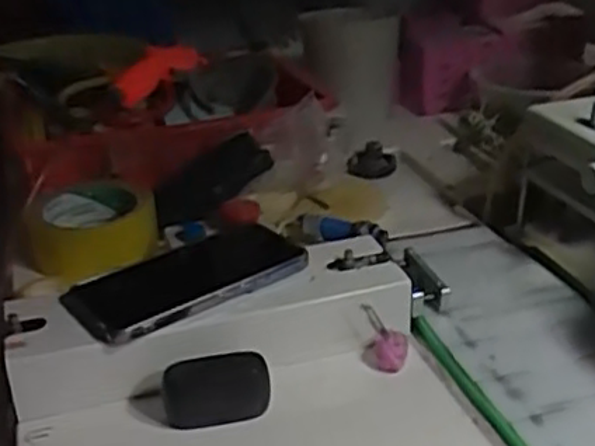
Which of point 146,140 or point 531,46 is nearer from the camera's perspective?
point 146,140

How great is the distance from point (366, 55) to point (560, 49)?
8.97 inches

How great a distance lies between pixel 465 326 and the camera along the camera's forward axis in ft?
1.771

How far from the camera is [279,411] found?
49.0 centimetres

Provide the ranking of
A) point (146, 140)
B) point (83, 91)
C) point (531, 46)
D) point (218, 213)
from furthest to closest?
1. point (531, 46)
2. point (83, 91)
3. point (146, 140)
4. point (218, 213)

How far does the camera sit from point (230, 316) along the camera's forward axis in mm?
502

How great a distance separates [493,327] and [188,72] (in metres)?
0.401

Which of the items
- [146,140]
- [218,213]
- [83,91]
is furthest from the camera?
[83,91]

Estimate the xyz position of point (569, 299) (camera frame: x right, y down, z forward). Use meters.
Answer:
(0.191, 0.054, 0.577)

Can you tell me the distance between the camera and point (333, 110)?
740 millimetres

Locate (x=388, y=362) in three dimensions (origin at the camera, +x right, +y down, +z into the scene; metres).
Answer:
(0.056, 0.086, 0.507)

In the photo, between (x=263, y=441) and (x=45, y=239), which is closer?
(x=263, y=441)

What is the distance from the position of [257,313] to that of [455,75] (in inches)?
20.09

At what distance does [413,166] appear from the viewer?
80.1cm

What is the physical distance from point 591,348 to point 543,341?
3.0cm

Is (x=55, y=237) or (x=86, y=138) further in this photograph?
(x=86, y=138)

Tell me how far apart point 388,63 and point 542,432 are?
0.577m

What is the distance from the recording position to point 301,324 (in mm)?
513

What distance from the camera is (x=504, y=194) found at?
69.3cm

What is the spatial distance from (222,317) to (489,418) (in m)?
0.168

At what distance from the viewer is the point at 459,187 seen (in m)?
0.746

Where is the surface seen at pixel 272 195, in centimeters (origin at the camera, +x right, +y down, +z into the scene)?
(-2.0, -2.2, 66.7)

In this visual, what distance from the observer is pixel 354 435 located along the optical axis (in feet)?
1.558
